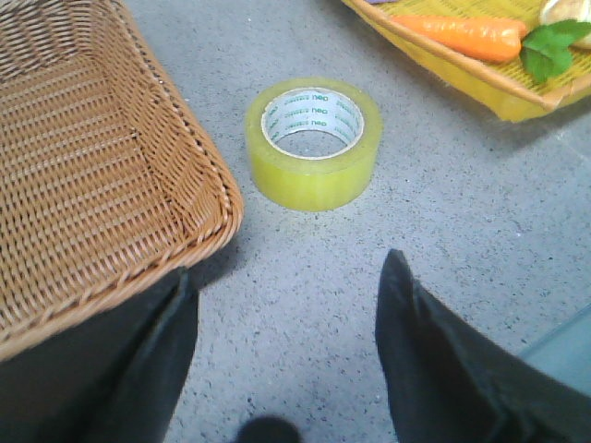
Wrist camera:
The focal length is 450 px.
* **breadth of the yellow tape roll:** 0.100 m.
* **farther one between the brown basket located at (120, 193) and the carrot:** The carrot.
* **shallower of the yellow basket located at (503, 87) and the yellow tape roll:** The yellow basket.
